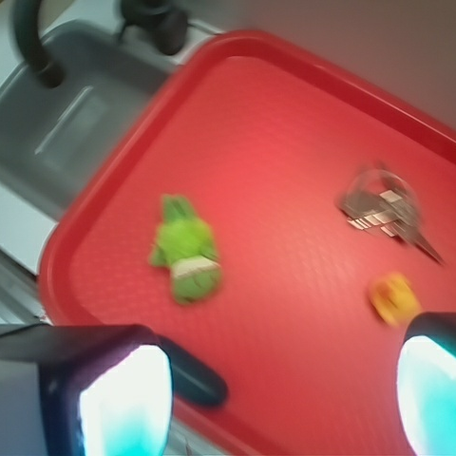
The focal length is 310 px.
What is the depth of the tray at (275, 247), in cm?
24.4
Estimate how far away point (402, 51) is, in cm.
23.9
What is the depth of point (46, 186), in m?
0.265
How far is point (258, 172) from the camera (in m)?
0.264
